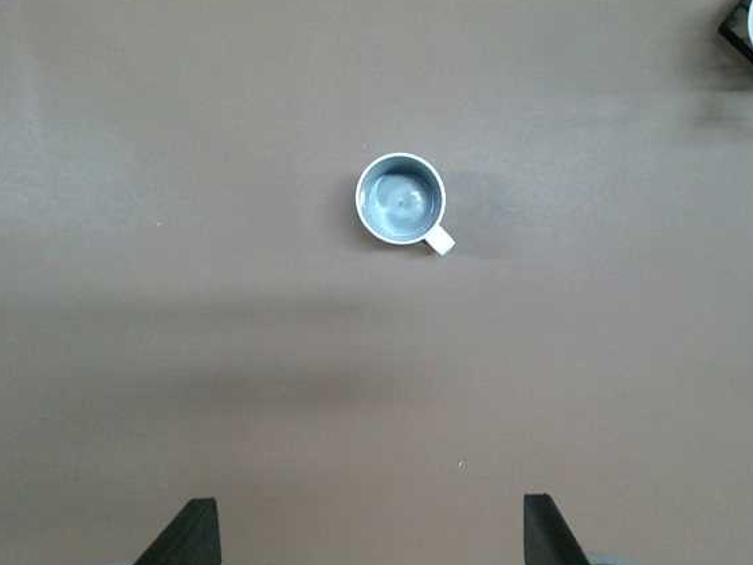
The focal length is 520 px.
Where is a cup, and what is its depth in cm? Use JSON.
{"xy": [399, 188], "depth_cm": 55.4}
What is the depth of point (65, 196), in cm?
56.4
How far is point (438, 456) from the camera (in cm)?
61.5
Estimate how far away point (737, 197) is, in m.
0.562
